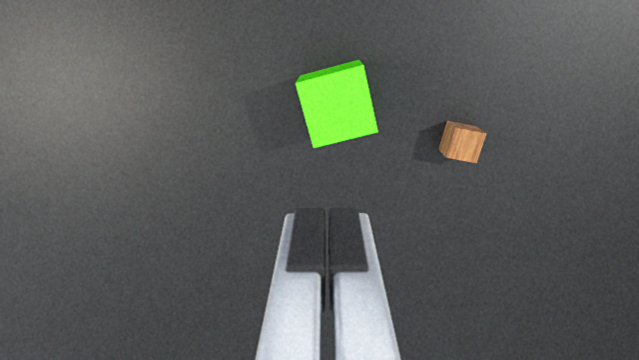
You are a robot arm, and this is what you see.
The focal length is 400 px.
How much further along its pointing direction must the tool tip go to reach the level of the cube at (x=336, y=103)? 0.181 m
